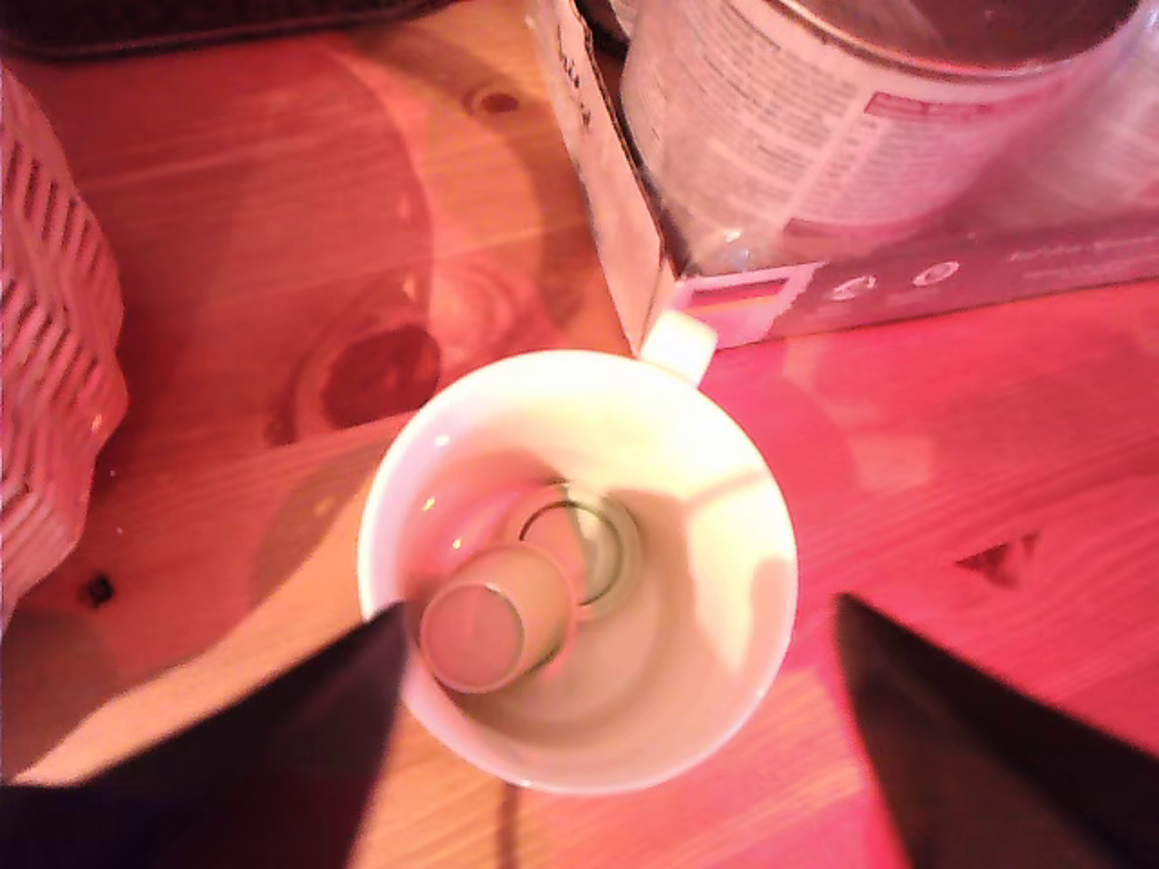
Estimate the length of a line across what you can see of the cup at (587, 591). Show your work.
Actual size: about 8.2 cm
Endpoints: (494, 364), (665, 779)
Size in the image = sqrt((665 - 494)^2 + (779 - 364)^2) = 449 px
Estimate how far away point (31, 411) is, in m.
0.163
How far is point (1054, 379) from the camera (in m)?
0.272
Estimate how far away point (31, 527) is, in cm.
17.3
